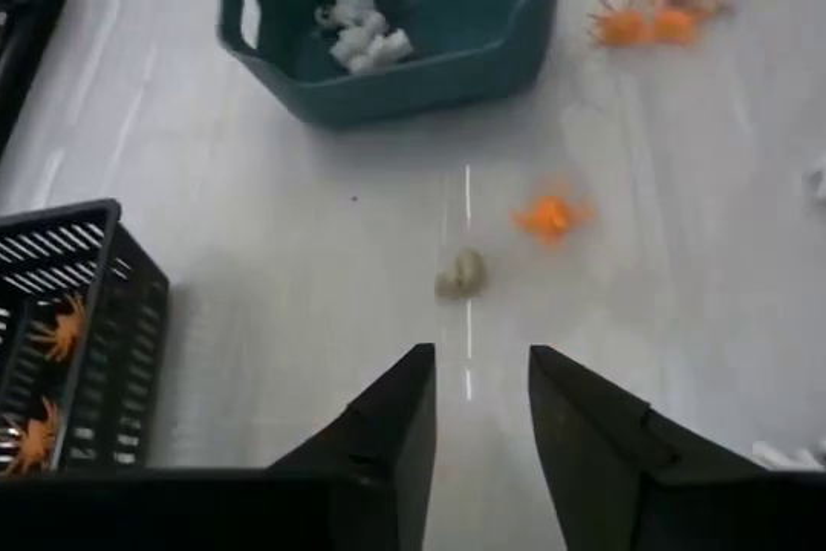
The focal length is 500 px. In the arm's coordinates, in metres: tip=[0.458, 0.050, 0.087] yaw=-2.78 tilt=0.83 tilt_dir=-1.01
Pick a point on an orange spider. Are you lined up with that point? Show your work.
Orange spider: pixel (58, 337)
Where the gripper would land if lowered straight down: (515, 430)
Gap right in the image ≈ -0.215 m
Gap up in the image ≈ 0.048 m
Image right, in the arm's axes = (cos(yaw), sin(yaw)) = (cos(-2.78), sin(-2.78)) = (-0.935, -0.354)
Image up, in the arm's axes = (-sin(yaw), cos(yaw)) = (0.354, -0.935)
Move = gap right × image right + gap up × image up = -0.215 × (-0.935, -0.354) + 0.048 × (0.354, -0.935) = (0.218, 0.031) m
Target = tip + move = (0.458, 0.050) + (0.218, 0.031) = (0.676, 0.081) m
Length of the move = √(0.218² + 0.031²) = 0.220 m
Lined up (within 0.02 m)? 0.220 ≥ 0.02, so no
